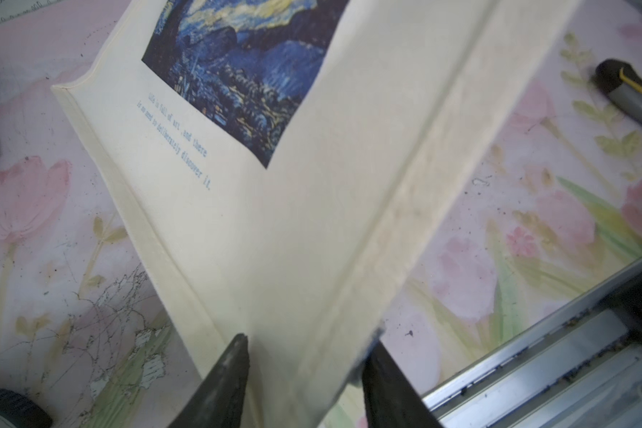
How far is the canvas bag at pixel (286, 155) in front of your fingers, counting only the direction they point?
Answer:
Roughly 3.9cm
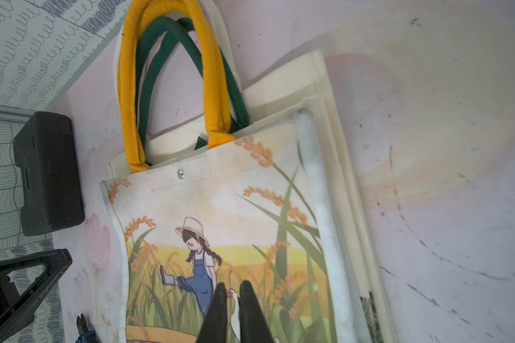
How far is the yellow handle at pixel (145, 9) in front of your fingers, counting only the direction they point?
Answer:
Roughly 22.1cm
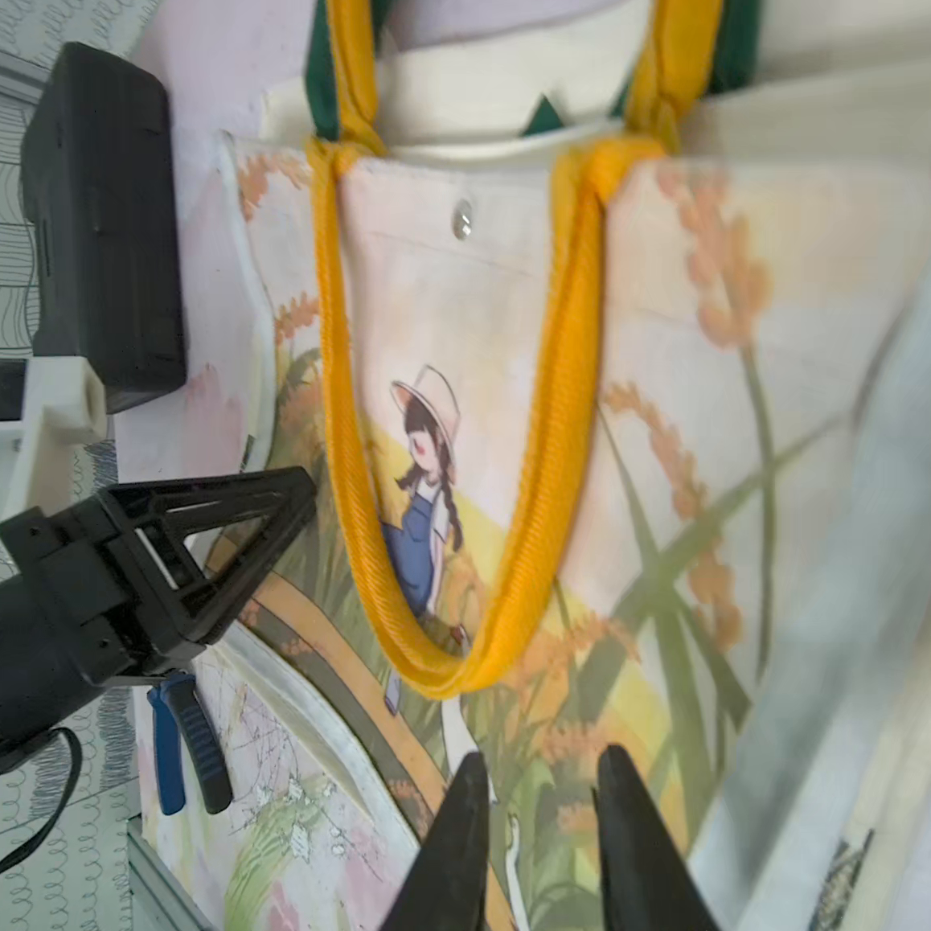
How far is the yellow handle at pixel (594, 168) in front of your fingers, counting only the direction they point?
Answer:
Roughly 7.3cm
